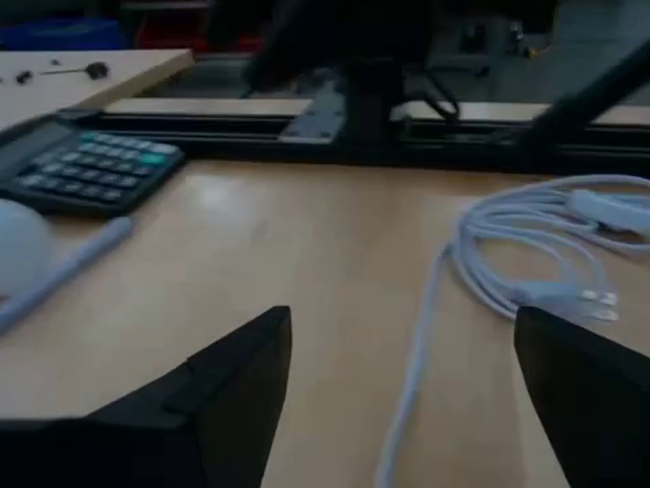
Question: Which half of the frame is the worse place to drop a tool that must not touch the calculator, right or left?
Answer: left

Question: Which side of the image centre has room free of the calculator, left or right?
Answer: right

